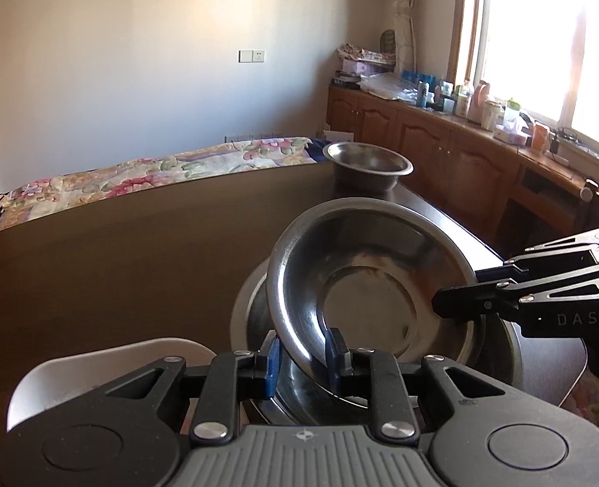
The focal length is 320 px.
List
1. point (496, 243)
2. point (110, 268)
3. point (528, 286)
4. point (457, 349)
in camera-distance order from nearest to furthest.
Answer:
point (528, 286) < point (457, 349) < point (110, 268) < point (496, 243)

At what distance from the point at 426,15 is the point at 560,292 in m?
2.181

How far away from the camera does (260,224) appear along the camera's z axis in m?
0.350

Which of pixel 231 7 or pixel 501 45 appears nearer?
pixel 501 45

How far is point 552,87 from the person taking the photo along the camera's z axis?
3.617 feet

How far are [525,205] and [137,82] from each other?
2115mm

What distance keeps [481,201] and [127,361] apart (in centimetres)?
138.7

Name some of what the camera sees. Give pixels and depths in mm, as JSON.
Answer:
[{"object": "dark wooden bench", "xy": [112, 275], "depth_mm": 264}, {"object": "larger steel dish", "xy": [497, 352], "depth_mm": 161}, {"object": "steel plate", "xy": [372, 305], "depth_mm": 198}]

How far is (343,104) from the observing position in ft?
6.560

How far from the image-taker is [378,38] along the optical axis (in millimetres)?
2005

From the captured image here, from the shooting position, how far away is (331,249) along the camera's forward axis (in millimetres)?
202

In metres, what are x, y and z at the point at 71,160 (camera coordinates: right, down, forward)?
(-1.459, -0.557, 1.607)

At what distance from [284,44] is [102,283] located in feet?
6.827

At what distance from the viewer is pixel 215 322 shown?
9.14 inches

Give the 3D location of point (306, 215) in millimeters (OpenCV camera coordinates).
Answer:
(4, -17, 193)

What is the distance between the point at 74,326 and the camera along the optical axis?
21.0 cm

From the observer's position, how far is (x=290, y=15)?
5.618ft

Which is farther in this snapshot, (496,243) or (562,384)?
(496,243)
